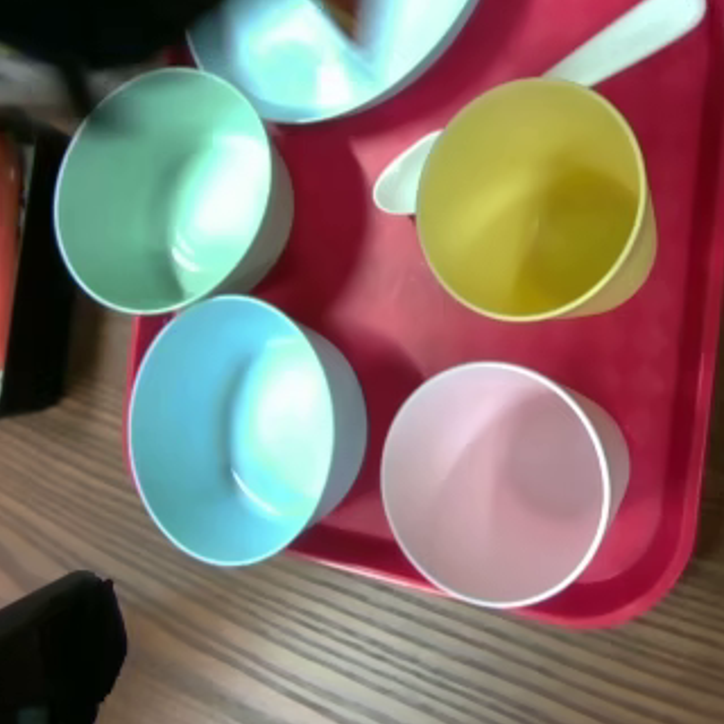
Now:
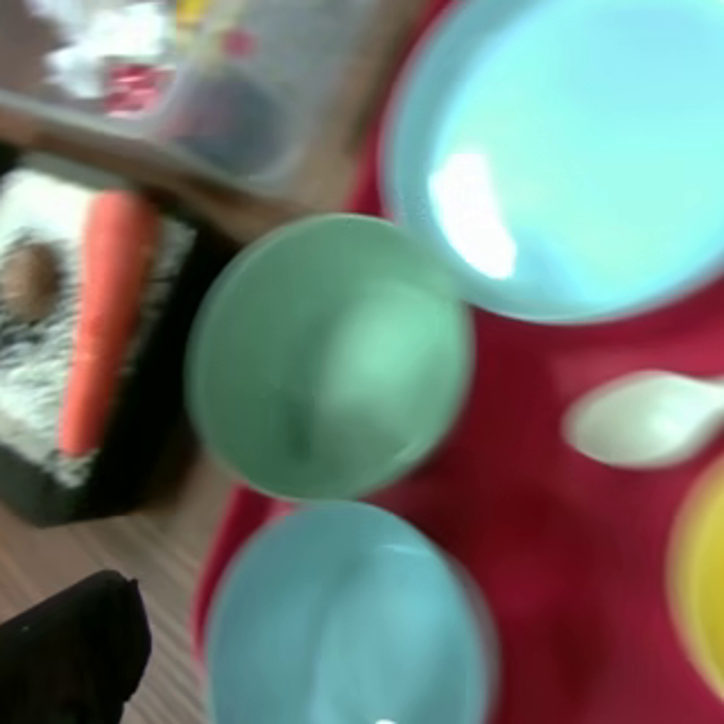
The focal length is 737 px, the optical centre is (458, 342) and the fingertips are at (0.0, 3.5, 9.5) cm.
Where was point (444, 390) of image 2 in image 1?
[272, 197]
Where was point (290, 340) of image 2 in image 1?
[138, 198]
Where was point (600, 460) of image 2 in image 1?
[403, 213]
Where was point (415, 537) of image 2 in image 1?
[275, 316]
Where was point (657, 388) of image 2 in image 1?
[437, 142]
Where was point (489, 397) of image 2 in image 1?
[313, 195]
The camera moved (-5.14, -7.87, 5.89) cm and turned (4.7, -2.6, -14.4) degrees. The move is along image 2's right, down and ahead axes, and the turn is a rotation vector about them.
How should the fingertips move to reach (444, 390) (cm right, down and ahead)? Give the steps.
Same point in image 1: (272, 197)
Lens distortion: small
With the camera's turn undone = (272, 197) rotated by (-4.7, 2.6, 14.4) degrees = (343, 223)
Disparity in y = 223 - 390 = -167 px
Pixels from centre = 223 - 342 = -119 px
Depth = (focal length * move down - pixels from centre * move ahead) / disparity = (737 * (-7.87) - (-119) * 5.89) / (-167) = (-5800.19 - (-700.91)) / (-167) = -5099.28 / (-167) = 30.5 cm
Right of the camera = (x - centre x) * depth / focal length = (444 - 458) * 30.5 / 737 = -0.6 cm
Down from the camera = (y - centre y) * depth / focal length = (390 - 342) * 30.5 / 737 = 2.0 cm
From the fingertips = (right, down, depth) - fingertips = (-0.6, 2.0, 30.5) - (0.0, 3.5, 9.5) = (-0.6, -1.5, 21.0) cm
Would the fingertips close on that exact spot? no
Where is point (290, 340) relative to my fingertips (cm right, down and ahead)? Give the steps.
Same point in image 1: (138, 198)
Lens distortion: small
With the camera's turn undone = (138, 198) rotated by (-4.7, 2.6, 14.4) degrees = (218, 193)
Disparity in y = 193 - 340 = -147 px
Pixels from centre = 193 - 342 = -149 px
Depth = (focal length * move down - pixels from centre * move ahead) / disparity = (737 * (-7.87) - (-149) * 5.89) / (-147) = (-5800.19 - (-877.61)) / (-147) = -4922.58 / (-147) = 33.5 cm
Right of the camera = (x - centre x) * depth / focal length = (290 - 458) * 33.5 / 737 = -7.6 cm
Down from the camera = (y - centre y) * depth / focal length = (340 - 342) * 33.5 / 737 = -0.1 cm
From the fingertips = (right, down, depth) - fingertips = (-7.6, -0.1, 33.5) - (0.0, 3.5, 9.5) = (-7.6, -3.6, 24.0) cm
Would the fingertips close on that exact spot? no
